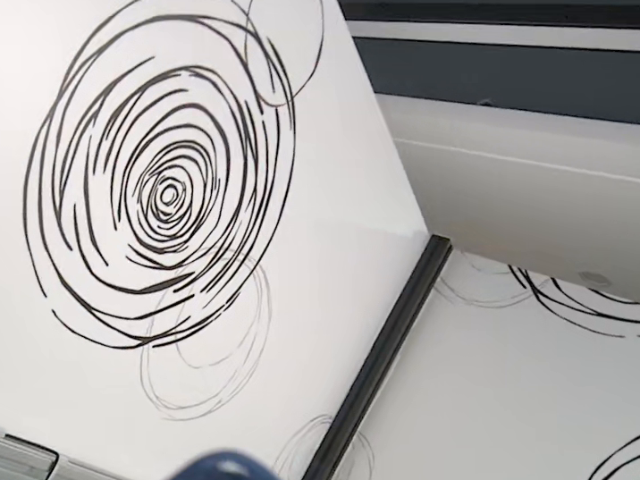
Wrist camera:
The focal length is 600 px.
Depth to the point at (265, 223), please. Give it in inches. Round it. 27
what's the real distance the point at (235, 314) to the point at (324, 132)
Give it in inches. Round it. 9
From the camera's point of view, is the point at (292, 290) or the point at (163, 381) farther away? point at (292, 290)
